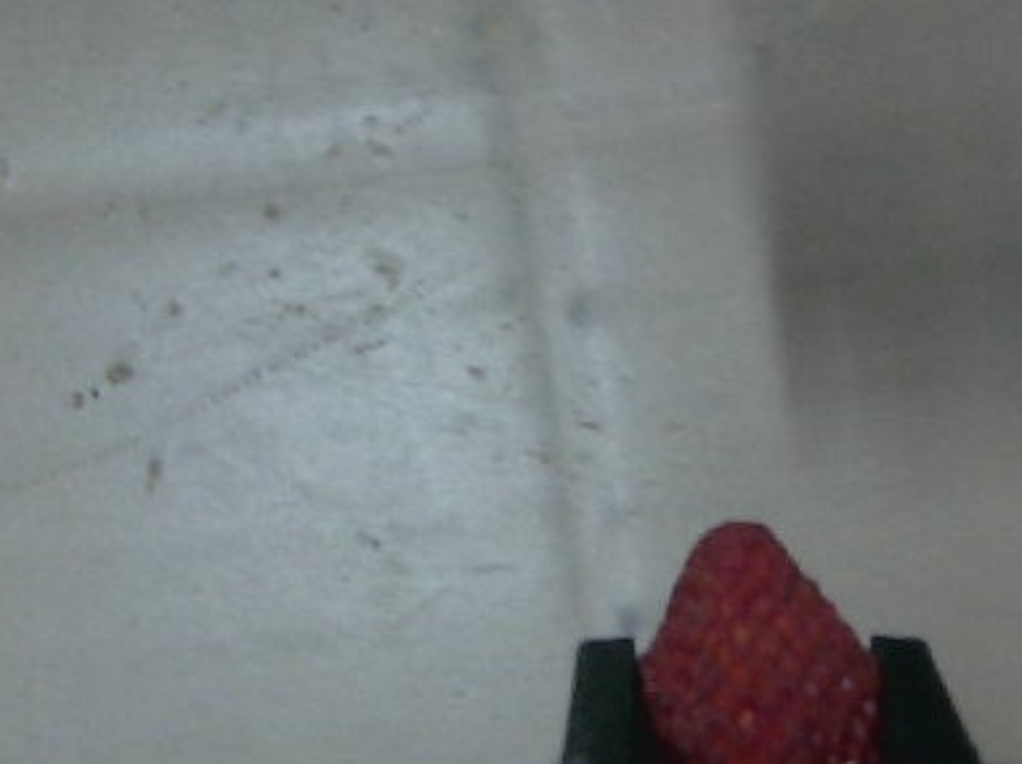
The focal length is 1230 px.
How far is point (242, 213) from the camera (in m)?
0.207
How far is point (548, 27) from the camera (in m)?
0.199
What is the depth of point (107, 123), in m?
0.205
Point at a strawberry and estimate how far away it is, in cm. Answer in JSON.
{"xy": [757, 677], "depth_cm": 13.5}
